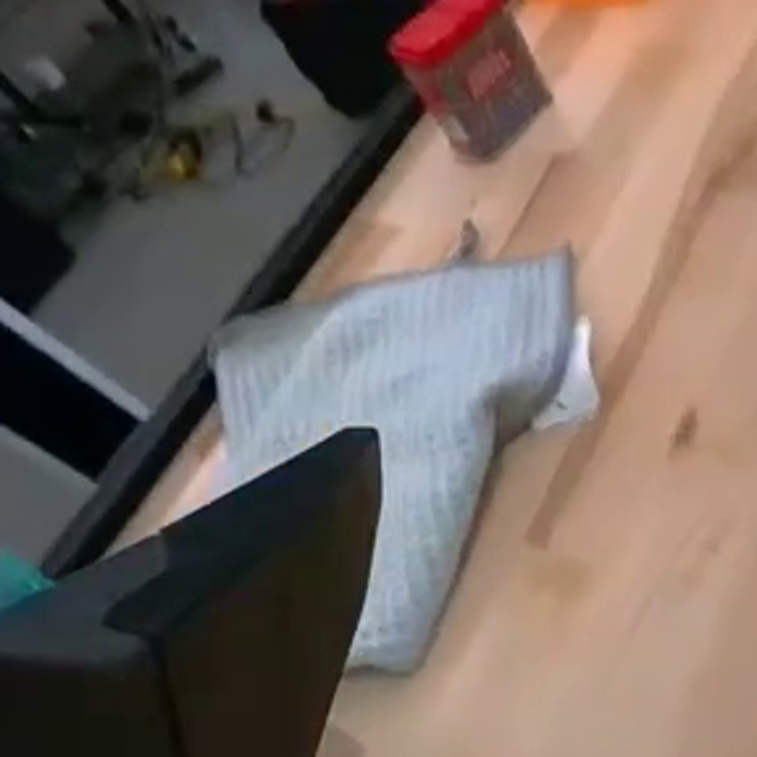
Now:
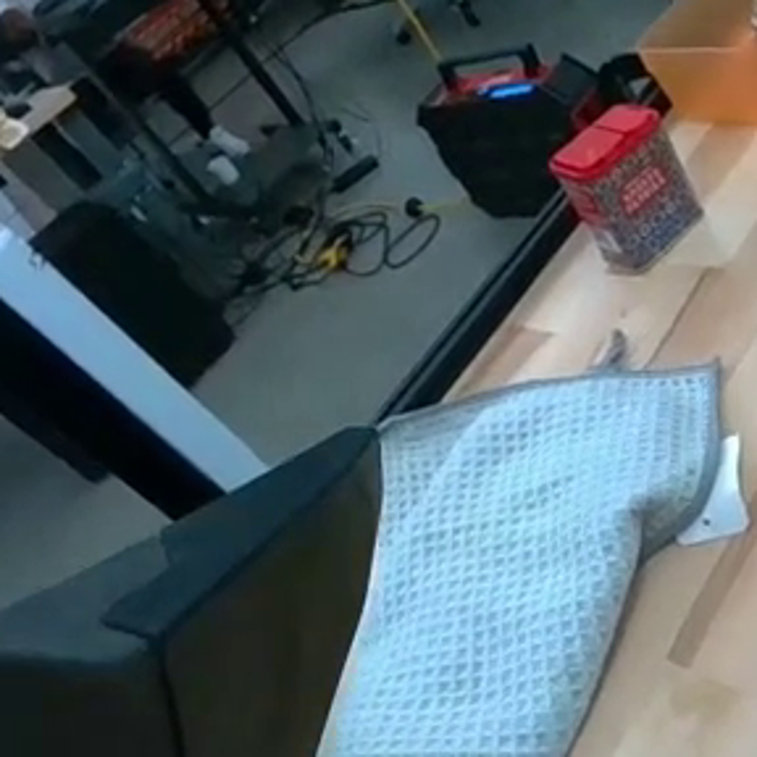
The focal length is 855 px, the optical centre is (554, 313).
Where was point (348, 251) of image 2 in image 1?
[196, 159]
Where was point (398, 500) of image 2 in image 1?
[247, 405]
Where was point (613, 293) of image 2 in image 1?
[463, 183]
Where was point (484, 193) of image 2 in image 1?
[338, 92]
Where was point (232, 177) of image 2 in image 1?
[57, 81]
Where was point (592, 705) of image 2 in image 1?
[453, 592]
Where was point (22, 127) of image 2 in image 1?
out of view
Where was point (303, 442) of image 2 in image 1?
[162, 363]
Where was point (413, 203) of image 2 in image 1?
[265, 106]
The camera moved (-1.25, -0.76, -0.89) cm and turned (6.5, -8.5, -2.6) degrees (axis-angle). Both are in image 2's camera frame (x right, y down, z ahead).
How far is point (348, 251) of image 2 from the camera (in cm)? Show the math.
In image 1: (196, 159)
Lens distortion: small
With the camera's turn undone = (196, 159) rotated by (-6.5, 8.5, 2.6) degrees = (346, 250)
Disparity in x = 346 − 348 = -2 px, too small to triangulate
Depth ≈ 298.9 cm
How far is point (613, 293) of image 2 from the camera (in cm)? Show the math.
In image 1: (463, 183)
Lens distortion: small
With the camera's turn undone = (463, 183) rotated by (-6.5, 8.5, 2.6) degrees = (594, 280)
Disparity in x = 594 − 613 = -19 px
Pixels from centre = 594 − 554 = 40 px
Depth = (focal length × move right − pixels from centre × move ahead) / disparity = (855 × (-1.25) − 40 × (-0.89)) / (-19) = (-1068.75 − (-35.6)) / (-19) = -1033.15 / (-19) = 54.4 cm
